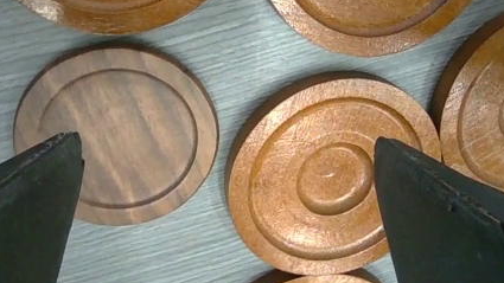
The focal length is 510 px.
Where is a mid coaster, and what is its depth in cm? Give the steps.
Pixel: (117, 94)
Edges: (59, 63), (184, 200)
Apparent size = √((184 - 59)² + (200 - 63)²) = 185 px
Real size ≈ 8.7 cm
Distance = focal length · real size / apparent size = 510 · 8.7 / 185 = 24.0 cm
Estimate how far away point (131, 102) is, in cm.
22.7
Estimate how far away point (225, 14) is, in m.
0.226
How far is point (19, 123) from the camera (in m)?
0.221
